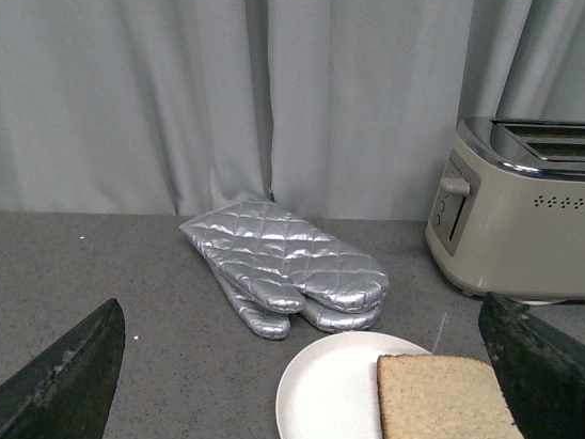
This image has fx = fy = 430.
If the bread seen at column 444, row 410 slid a bit leftward in the camera's view, would the room between it and the gripper become smaller or larger? smaller
Before grasping, the arm should get the bread seen at column 444, row 410 into the image centre. Should the camera yaw left or right? right
A caption banner slides in from one edge of the photo. From which edge, top or bottom, must it come to cover the toaster seen at column 524, row 208 before the bread seen at column 444, row 410? top
